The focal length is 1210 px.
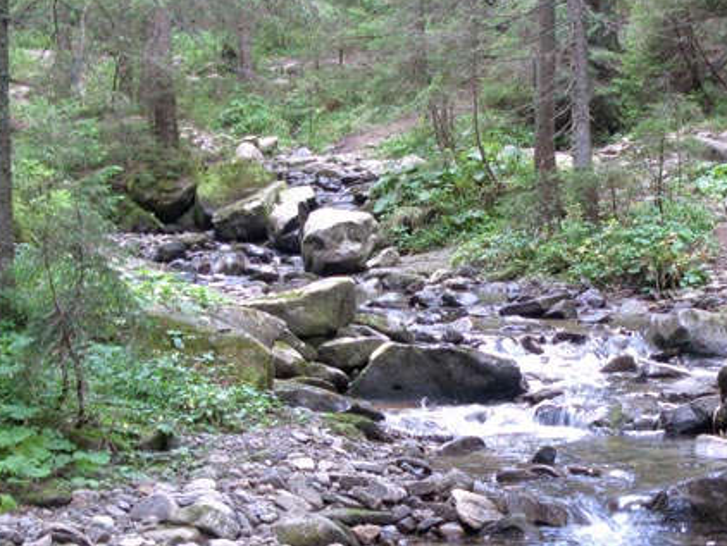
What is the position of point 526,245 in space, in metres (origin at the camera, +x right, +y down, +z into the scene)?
(2.51, -0.43, 18.53)

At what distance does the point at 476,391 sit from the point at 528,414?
2.27 feet

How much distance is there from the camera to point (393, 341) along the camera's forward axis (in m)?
13.1

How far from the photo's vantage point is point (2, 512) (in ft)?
23.6

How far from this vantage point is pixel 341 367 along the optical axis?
12761mm

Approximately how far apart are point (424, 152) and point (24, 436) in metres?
17.0

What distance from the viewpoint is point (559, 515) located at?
27.9ft

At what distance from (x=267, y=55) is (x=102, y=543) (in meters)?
35.3

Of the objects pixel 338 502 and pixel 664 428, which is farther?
pixel 664 428

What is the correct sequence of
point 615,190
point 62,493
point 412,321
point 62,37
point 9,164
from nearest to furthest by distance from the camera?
point 62,493
point 9,164
point 62,37
point 412,321
point 615,190

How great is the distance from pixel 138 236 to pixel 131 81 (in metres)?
4.11

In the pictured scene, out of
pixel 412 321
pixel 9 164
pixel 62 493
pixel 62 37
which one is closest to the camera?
pixel 62 493

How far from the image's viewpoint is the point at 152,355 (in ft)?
33.3

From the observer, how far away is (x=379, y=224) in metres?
21.7

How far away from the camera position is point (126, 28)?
15.2 metres

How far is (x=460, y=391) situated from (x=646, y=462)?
2.71 m

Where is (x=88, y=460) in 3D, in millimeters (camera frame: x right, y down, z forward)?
(-1720, 1206, 8076)

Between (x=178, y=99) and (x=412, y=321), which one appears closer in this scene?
(x=412, y=321)

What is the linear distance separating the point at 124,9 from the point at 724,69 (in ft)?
51.1

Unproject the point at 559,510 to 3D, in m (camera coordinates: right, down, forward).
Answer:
(1.40, 1.71, 8.54)

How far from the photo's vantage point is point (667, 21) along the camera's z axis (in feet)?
77.2

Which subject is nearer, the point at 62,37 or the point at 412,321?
the point at 62,37

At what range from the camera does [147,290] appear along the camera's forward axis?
12204mm
